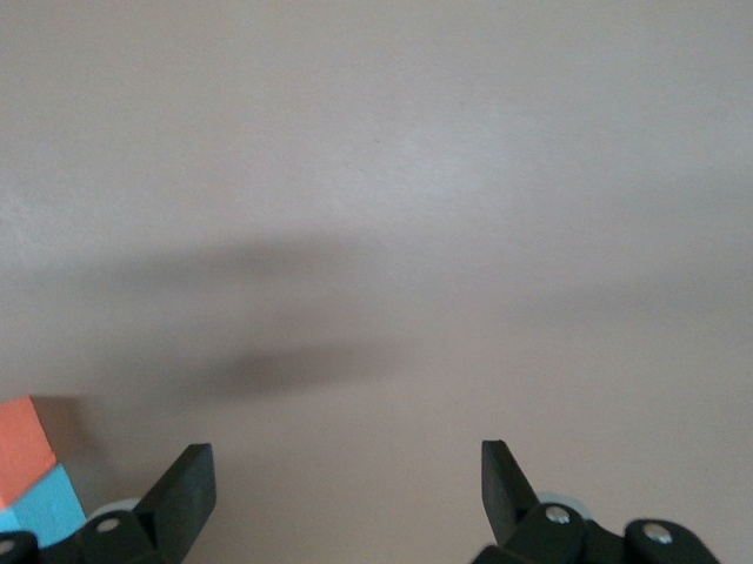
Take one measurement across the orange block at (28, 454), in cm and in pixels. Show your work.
Physical size ≈ 7.1 cm
Opposite edges: (28, 397), (28, 490)
Apparent size = 490 - 397 = 93 px
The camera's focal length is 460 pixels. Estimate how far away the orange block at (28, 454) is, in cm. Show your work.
Depth = focal length × physical size / apparent size = 460 × 7.1 / 93 = 35.1 cm
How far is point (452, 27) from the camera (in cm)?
34.7
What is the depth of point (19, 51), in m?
0.326
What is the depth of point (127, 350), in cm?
36.6
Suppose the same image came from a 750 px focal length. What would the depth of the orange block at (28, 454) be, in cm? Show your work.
Depth = focal length × physical size / apparent size = 750 × 7.1 / 93 = 57.3 cm
